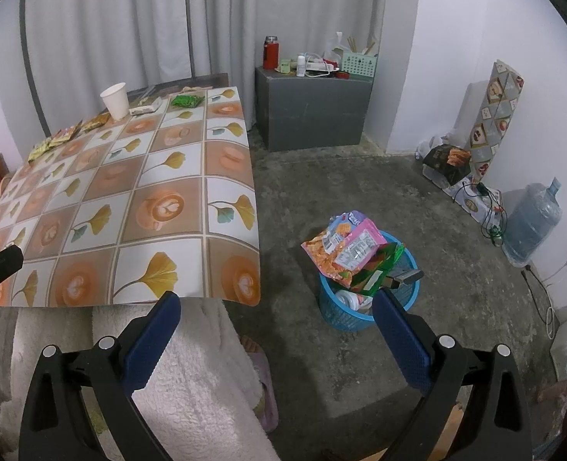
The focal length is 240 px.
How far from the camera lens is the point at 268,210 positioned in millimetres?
927

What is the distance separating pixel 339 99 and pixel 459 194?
801 millimetres

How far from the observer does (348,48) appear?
941 millimetres

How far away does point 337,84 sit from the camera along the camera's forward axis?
979mm

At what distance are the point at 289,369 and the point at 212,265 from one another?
0.49 meters

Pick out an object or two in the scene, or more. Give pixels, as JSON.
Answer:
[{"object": "full basket", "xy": [368, 300]}]

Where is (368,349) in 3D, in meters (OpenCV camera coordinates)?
(0.245, 0.339, 0.594)

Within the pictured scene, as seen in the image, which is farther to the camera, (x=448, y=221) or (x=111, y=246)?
(x=448, y=221)

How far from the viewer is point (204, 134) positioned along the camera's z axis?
0.37m

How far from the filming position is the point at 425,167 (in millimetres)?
1118

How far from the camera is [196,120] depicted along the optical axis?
0.41 metres

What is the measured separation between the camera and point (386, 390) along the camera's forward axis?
1.668 feet

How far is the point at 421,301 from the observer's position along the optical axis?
2.246 feet

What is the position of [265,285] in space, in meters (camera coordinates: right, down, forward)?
(-0.055, 0.170, 0.720)

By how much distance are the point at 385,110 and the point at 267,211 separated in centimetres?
90.5

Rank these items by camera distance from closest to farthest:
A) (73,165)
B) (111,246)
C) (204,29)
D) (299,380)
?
(111,246) → (73,165) → (299,380) → (204,29)

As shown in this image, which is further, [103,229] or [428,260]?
[428,260]

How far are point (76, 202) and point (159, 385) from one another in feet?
0.94
